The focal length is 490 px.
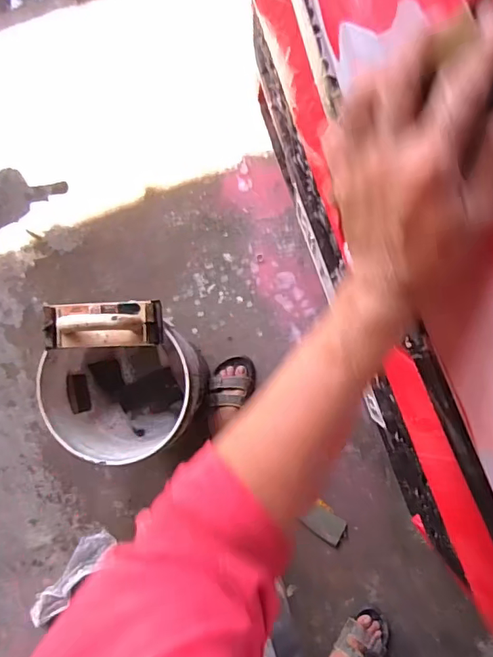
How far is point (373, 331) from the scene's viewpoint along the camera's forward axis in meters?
0.319

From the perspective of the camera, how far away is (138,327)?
0.938 metres

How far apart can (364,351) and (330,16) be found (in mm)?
252

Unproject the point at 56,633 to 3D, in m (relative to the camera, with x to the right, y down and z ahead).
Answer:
(-0.097, 0.158, 0.245)

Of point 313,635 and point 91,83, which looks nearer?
point 313,635

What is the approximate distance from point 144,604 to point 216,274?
1.064 m

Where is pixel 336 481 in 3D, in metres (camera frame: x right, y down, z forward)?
(0.228, 0.388, 1.185)

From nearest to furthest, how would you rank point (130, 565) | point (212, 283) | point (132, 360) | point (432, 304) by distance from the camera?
point (130, 565)
point (432, 304)
point (132, 360)
point (212, 283)

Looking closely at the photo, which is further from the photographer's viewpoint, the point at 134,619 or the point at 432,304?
the point at 432,304

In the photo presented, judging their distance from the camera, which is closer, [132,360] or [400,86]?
[400,86]

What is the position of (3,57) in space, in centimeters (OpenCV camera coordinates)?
(-62.5, -69.4, 139.5)

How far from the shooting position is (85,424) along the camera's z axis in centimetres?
106.8

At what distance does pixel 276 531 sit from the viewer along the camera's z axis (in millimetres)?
309

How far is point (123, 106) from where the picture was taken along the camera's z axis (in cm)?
139.2

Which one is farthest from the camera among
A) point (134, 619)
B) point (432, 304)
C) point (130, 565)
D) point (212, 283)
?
point (212, 283)

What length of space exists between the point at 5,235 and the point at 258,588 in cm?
130.7

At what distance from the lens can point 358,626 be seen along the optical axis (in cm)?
114.5

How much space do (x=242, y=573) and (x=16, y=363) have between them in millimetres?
1200

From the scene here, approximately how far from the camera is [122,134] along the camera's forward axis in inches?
54.77

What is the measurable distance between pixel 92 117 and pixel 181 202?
1.127ft

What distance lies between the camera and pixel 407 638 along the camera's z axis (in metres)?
1.145

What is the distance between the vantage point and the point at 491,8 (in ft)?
0.934

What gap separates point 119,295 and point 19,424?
44.7 cm
